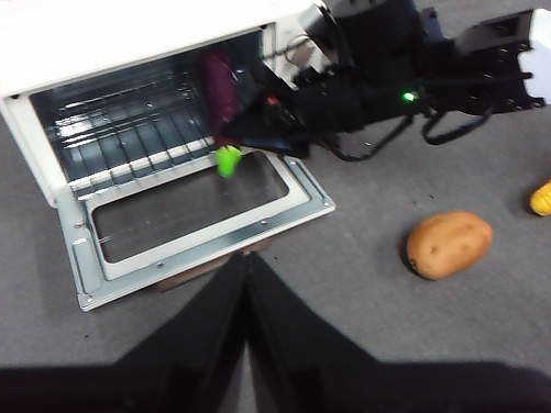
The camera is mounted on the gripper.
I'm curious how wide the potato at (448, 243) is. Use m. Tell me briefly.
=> 0.060m wide.
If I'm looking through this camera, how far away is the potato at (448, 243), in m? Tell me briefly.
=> It's roughly 0.515m from the lens.
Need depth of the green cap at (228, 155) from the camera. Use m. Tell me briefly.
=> 0.560m.
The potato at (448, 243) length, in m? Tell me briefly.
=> It comes to about 0.092m.
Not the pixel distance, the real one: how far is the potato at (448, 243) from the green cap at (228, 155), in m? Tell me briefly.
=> I get 0.250m.
